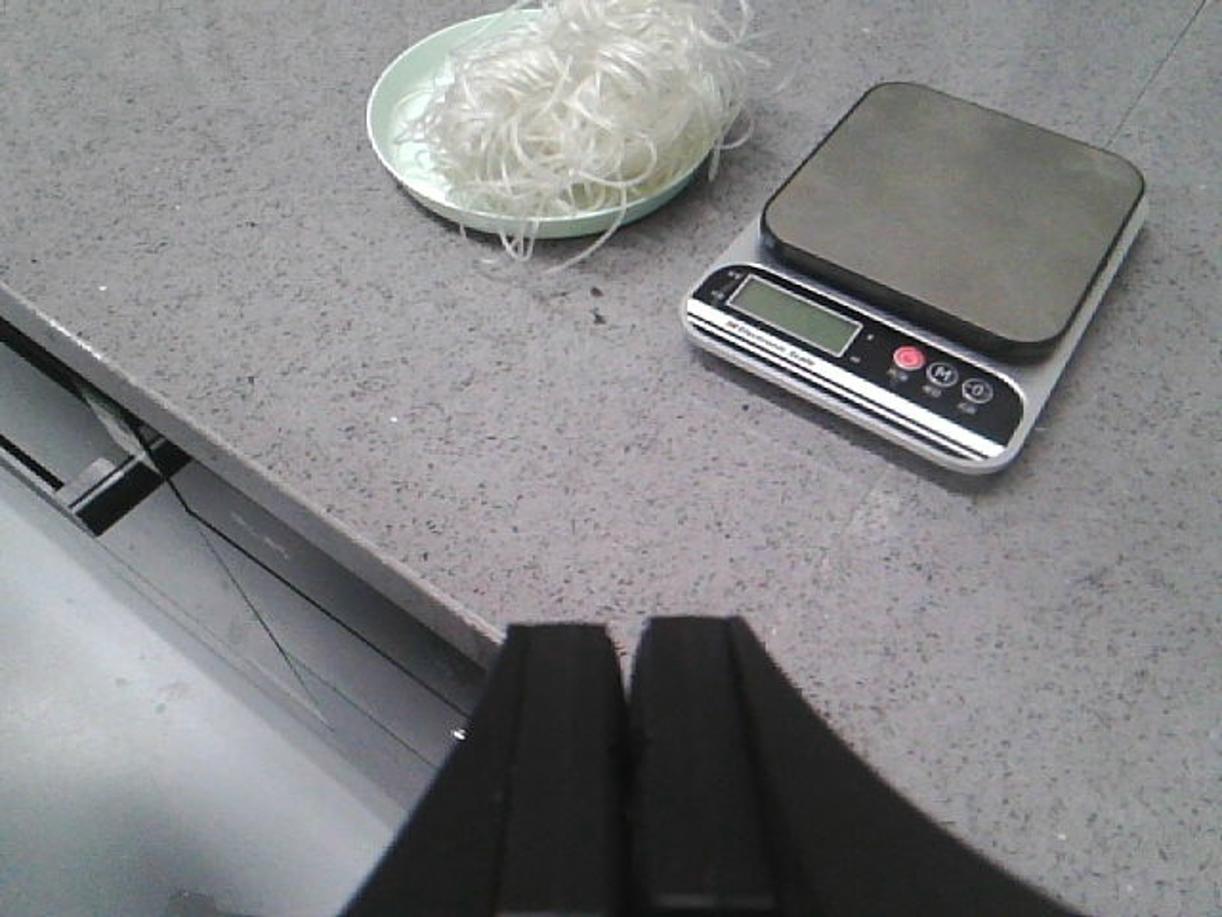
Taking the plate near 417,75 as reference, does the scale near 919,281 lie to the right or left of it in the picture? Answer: Right
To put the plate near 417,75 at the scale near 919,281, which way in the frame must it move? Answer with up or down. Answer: Down
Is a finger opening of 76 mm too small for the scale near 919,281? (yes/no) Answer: Yes
